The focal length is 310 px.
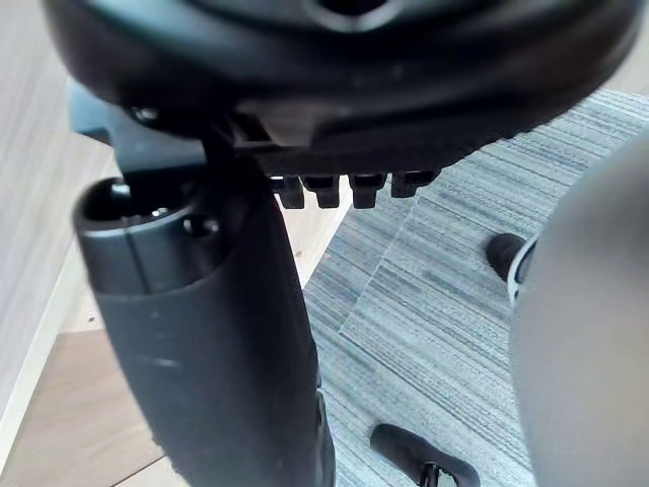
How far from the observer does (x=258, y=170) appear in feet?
0.216

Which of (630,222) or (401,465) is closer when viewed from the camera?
(630,222)

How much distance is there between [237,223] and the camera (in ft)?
0.180

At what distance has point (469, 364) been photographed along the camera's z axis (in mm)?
557

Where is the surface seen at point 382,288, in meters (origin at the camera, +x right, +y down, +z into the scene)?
(0.105, 0.084, 0.622)

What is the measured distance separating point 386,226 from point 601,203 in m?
0.487

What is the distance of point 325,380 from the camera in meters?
0.646

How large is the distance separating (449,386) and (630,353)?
0.513 metres

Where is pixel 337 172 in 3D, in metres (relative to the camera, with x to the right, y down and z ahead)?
(0.002, -0.020, 0.082)

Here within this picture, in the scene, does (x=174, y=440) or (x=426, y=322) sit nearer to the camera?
(x=174, y=440)

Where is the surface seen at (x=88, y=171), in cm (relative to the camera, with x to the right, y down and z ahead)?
(-18.9, -5.9, 23.8)

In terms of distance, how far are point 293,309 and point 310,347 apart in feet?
0.062

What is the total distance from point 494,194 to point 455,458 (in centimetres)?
48.5

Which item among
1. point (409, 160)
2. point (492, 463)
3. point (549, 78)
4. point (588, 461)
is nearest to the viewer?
point (549, 78)

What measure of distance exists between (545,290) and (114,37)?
19.3 cm

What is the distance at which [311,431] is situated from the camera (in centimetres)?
8.4

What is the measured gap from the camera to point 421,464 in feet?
1.804

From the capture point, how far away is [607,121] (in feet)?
1.708

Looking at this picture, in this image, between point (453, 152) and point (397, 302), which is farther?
point (397, 302)

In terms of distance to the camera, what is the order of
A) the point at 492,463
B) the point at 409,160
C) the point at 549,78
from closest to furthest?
the point at 549,78, the point at 409,160, the point at 492,463

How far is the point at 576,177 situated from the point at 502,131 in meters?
0.620

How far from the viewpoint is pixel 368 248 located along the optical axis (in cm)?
63.9

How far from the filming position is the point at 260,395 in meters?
0.065
